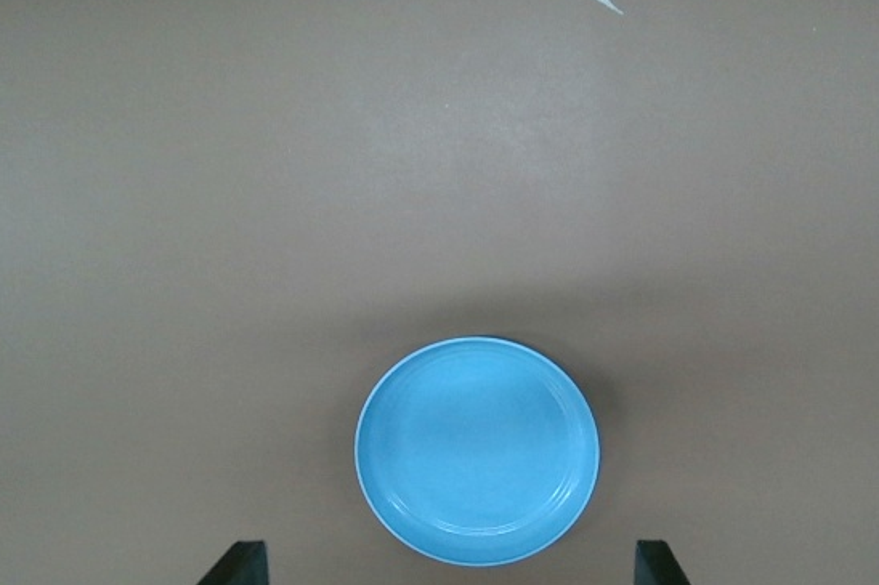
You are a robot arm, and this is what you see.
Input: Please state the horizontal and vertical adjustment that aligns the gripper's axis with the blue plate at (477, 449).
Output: Move 3 millimeters left and 77 millimeters down.
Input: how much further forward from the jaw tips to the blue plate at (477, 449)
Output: Estimated 349 millimeters.
